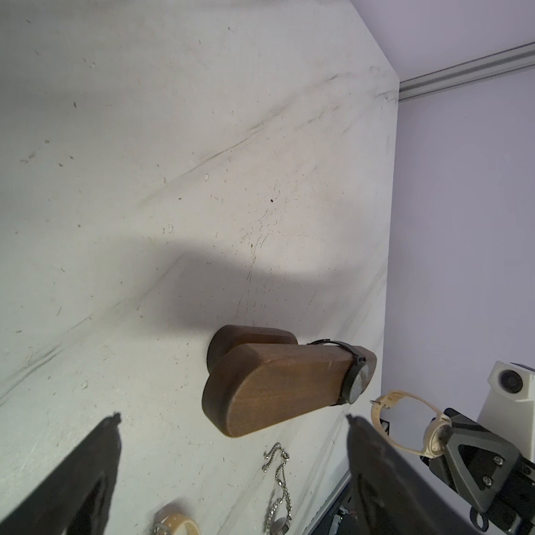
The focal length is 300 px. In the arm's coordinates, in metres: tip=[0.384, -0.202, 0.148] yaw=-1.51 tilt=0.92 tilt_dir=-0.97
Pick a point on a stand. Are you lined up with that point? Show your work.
Stand: at (279, 384)
Where the gripper would land if lowered vertically: (77, 347)
Gap right in the picture ≈ 0.089 m
Gap up in the picture ≈ -0.026 m
Picture right, in the arm's axes = (cos(yaw), sin(yaw)) = (cos(-1.51), sin(-1.51)) = (0.061, -0.998)
Picture up, in the arm's axes = (-sin(yaw), cos(yaw)) = (0.998, 0.061)
Move = gap right × picture right + gap up × picture up = 0.089 × (0.061, -0.998) + (-0.026) × (0.998, 0.061) = (-0.021, -0.090) m
Target = tip + move = (0.384, -0.202) + (-0.021, -0.090) = (0.363, -0.292) m
Distance to move = √((-0.021)² + (-0.090)²) = 0.092 m
Lined up (within 0.02 m)? 0.092 ≥ 0.02, so no
